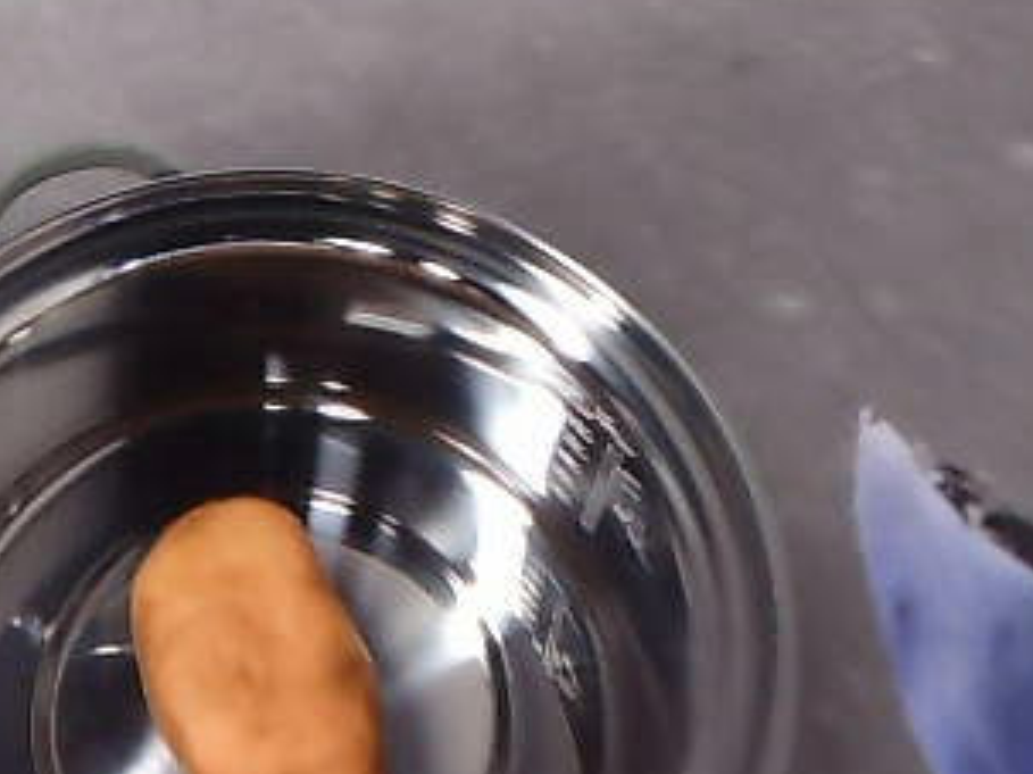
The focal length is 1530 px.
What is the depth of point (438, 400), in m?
0.459
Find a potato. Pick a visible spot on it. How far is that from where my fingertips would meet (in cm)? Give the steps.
Where the fingertips would meet: pixel (339, 490), depth ≈ 13.4 cm
Potato: pixel (257, 673), depth ≈ 38.3 cm
Forward = object depth - fingertip depth = 38.3 - 13.4 = 24.9 cm
Right of the fingertips ≈ -2.1 cm
Down from the fingertips ≈ 9.4 cm
Straight-line distance = √(forward² + right² + down²) = √(24.9² + (-2.1)² + 9.4²) = 26.7 cm
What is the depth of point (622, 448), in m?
0.416
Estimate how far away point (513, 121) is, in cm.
66.0
